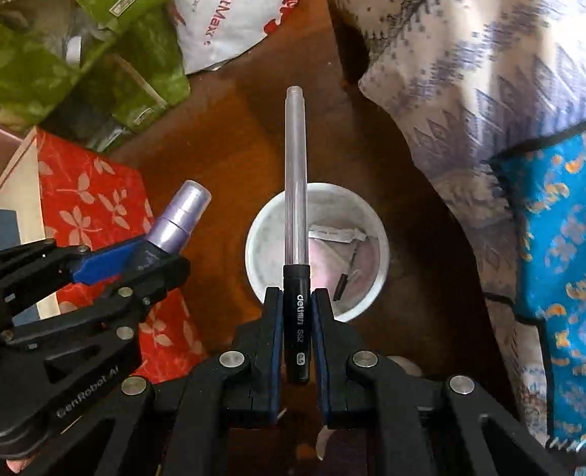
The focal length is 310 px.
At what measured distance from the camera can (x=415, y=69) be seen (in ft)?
0.573

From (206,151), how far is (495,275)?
2.047 ft

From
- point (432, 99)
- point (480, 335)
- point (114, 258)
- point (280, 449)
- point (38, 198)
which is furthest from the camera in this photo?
point (280, 449)

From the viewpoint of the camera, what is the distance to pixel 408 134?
0.230 meters

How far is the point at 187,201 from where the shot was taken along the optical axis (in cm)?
17.3

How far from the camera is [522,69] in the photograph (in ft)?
0.383

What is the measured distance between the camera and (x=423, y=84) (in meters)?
0.177

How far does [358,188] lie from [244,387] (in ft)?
1.787

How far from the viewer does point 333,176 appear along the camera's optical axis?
23.48 inches

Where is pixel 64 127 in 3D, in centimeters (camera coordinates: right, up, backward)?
(-55.6, 26.2, -57.8)

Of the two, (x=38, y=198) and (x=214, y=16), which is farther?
(x=214, y=16)

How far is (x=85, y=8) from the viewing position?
289 millimetres

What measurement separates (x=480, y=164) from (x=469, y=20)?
94mm

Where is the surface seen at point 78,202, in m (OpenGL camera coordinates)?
(-0.372, 0.056, -0.448)

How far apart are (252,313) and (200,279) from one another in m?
0.135

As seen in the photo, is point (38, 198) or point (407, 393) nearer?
point (407, 393)

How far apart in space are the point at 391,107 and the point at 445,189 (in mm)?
80

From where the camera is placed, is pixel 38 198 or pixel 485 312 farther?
pixel 485 312

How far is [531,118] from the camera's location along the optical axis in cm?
12.6

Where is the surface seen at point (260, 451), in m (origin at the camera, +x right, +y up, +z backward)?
(-0.067, -0.451, -0.545)

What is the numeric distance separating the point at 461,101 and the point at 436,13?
5.7cm

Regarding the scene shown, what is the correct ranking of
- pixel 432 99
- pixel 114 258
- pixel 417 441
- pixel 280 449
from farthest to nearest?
pixel 280 449
pixel 432 99
pixel 114 258
pixel 417 441

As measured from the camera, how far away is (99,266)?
0.149m
